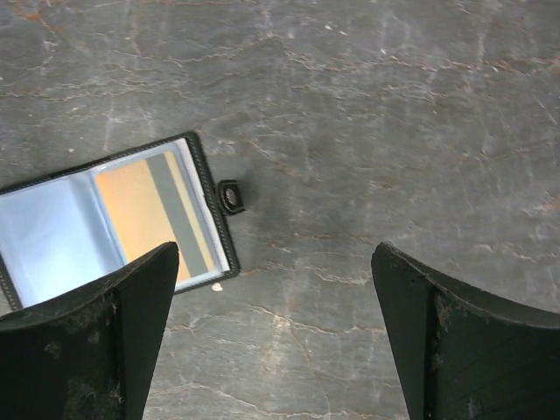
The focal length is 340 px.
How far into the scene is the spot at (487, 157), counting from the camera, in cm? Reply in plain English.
It's 24.2 cm away.
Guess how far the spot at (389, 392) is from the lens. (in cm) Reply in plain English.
25.7 cm, roughly.
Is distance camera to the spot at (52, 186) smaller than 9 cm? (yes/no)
No.
